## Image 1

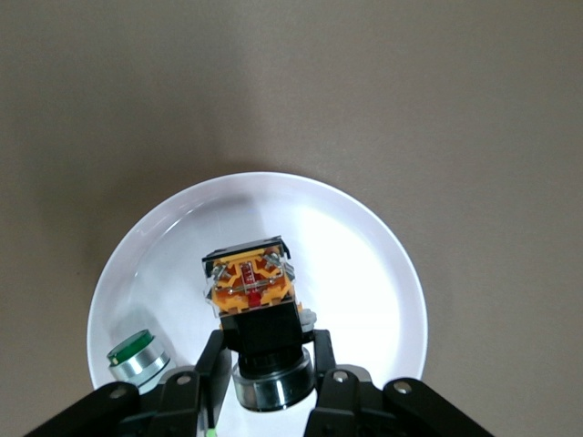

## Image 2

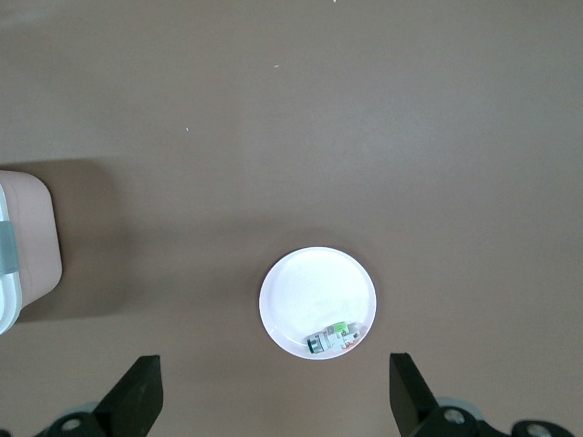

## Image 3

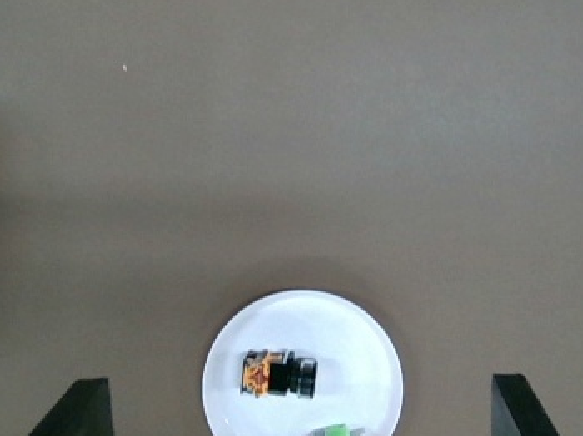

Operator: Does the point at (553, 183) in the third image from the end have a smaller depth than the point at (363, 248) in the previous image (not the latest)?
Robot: yes
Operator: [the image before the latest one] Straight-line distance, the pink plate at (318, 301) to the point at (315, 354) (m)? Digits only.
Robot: 0.084
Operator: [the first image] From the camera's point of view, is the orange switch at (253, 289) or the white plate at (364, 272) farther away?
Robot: white plate
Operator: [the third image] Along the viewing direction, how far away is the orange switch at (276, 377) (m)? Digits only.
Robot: 0.595
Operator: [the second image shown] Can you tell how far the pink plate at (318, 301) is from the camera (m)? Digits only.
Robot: 0.617
